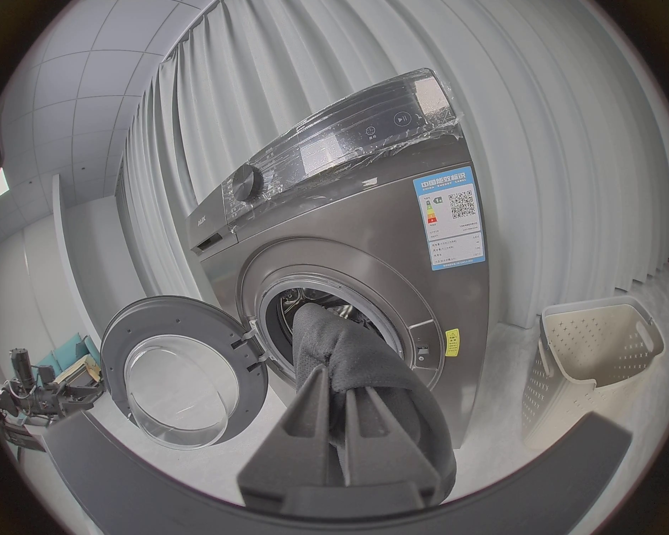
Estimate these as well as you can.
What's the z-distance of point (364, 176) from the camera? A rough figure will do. 20 centimeters
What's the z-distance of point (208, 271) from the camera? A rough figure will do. 43 centimeters
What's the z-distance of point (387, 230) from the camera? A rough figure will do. 22 centimeters
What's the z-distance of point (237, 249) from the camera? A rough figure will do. 34 centimeters
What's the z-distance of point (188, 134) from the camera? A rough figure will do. 88 centimeters
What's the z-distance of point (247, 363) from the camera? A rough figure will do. 40 centimeters
